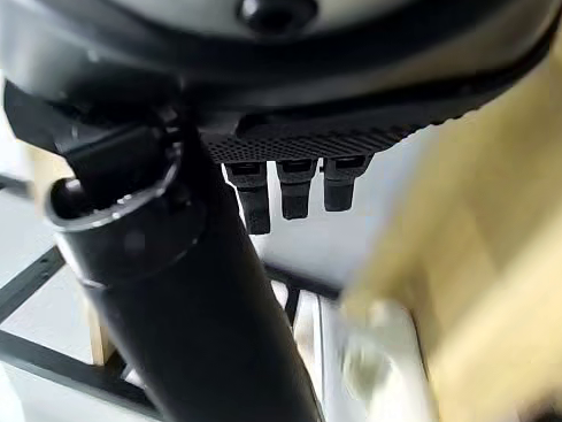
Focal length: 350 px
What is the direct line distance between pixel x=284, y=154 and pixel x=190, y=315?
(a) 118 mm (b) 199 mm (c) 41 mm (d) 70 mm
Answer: (c)
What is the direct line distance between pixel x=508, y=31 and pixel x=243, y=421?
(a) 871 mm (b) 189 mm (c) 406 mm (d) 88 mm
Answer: (d)
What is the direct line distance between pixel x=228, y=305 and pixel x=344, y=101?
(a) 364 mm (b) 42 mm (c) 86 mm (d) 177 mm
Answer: (b)
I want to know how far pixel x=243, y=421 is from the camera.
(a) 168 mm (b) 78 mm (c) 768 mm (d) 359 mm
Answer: (b)
